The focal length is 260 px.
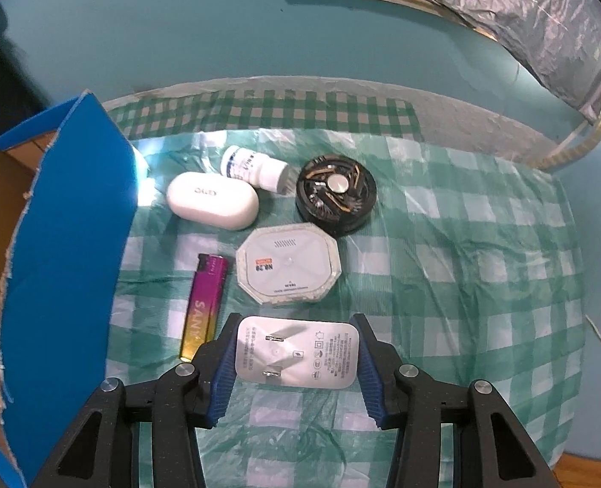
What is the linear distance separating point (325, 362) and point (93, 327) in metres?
0.179

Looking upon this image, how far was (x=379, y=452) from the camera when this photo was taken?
141mm

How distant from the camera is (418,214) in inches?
7.98

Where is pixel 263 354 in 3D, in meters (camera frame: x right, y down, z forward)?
(-0.014, 0.042, 0.092)

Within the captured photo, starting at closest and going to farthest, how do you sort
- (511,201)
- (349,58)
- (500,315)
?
(500,315) → (511,201) → (349,58)

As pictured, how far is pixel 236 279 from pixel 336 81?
70.7 centimetres

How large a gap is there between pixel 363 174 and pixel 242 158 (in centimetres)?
9.1

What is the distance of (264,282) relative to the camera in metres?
0.164

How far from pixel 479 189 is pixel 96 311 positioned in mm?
357

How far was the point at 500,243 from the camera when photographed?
0.194m

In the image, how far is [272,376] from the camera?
9.0 cm

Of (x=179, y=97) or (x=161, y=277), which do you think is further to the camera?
(x=179, y=97)

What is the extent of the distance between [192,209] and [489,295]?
0.818ft

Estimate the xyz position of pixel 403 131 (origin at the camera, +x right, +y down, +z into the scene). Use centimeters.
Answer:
(28.7, -31.6, 64.6)

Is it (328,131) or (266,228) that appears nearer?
(266,228)

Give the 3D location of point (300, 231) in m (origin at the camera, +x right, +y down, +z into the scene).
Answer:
(0.000, -0.008, 0.176)

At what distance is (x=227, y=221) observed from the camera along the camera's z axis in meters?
0.179

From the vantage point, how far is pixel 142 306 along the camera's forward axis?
0.176 m

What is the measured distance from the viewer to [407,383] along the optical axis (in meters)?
0.067

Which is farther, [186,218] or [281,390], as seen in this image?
[186,218]

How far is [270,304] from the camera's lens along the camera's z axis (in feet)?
0.546

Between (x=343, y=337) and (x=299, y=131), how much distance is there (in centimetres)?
19.3

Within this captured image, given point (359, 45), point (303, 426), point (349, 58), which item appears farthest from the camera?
point (349, 58)
